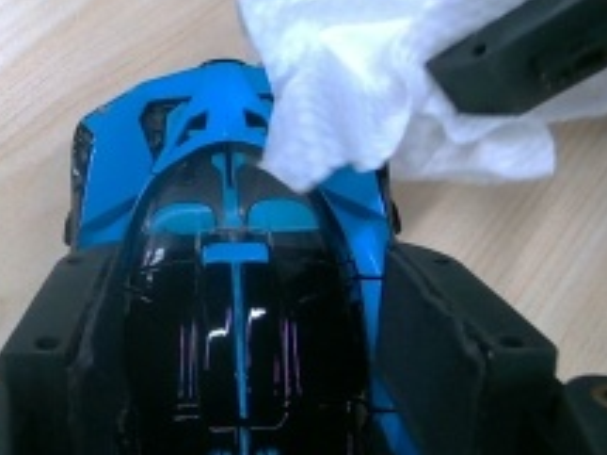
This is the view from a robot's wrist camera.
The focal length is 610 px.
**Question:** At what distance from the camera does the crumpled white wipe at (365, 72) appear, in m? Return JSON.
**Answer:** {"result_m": 0.135}

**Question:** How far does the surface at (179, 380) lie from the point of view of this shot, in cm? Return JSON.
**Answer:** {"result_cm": 8.8}

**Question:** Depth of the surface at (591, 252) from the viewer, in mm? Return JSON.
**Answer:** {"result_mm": 156}

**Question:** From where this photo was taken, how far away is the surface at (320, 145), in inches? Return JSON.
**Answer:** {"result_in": 5.0}

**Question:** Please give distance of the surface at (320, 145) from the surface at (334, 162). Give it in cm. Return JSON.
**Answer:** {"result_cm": 0.5}

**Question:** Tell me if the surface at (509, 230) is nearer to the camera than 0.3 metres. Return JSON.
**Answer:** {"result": true}

